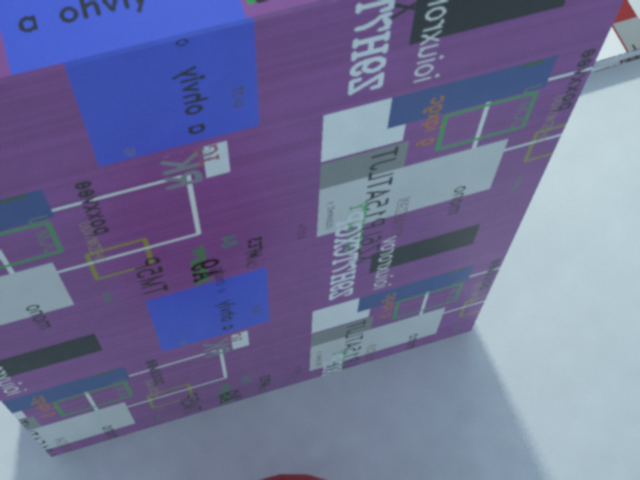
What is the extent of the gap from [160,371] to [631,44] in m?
0.33

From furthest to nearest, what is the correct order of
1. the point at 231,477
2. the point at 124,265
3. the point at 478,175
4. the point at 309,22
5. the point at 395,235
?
the point at 231,477
the point at 395,235
the point at 478,175
the point at 124,265
the point at 309,22

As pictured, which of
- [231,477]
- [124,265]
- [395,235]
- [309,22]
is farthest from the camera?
[231,477]

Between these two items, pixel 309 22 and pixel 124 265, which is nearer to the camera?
pixel 309 22

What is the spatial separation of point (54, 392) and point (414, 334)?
0.17 metres

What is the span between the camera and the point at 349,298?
0.42 meters

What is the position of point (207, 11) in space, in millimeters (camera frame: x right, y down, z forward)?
(-26, -52, 235)

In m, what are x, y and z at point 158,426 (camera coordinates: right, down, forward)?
(-0.077, 0.089, 0.488)

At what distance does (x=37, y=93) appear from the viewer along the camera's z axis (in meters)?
0.23

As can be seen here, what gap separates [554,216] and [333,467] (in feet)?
0.58

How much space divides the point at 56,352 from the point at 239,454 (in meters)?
0.14

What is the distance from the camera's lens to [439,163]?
0.33 metres

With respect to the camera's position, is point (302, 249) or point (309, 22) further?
point (302, 249)

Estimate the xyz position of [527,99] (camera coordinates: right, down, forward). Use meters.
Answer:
(0.063, -0.043, 0.312)

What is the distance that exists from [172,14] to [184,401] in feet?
0.88

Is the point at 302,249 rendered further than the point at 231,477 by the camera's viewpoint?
No

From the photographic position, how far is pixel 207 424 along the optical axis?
490 mm

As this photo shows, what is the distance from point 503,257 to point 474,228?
0.147 feet

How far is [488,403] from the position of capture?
0.50m

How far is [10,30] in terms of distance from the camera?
0.760 ft

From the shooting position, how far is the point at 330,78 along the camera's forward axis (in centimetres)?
26.7

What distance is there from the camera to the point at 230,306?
38.4 centimetres

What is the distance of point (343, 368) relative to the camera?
19.72 inches
